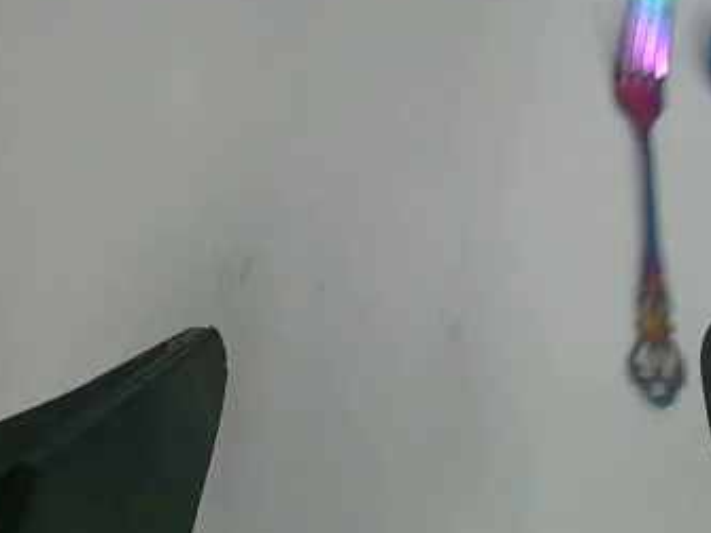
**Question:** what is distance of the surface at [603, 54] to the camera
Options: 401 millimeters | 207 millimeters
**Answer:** 401 millimeters

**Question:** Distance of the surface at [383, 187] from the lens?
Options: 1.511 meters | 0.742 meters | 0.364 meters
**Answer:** 0.364 meters

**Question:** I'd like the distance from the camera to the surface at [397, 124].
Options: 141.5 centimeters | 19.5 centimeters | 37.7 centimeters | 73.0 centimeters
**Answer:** 37.7 centimeters

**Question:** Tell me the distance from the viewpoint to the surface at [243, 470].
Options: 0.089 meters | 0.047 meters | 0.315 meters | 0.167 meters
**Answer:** 0.315 meters

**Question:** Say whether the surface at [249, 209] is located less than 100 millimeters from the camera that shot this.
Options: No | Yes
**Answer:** No

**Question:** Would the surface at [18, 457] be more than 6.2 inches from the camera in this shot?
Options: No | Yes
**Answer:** No

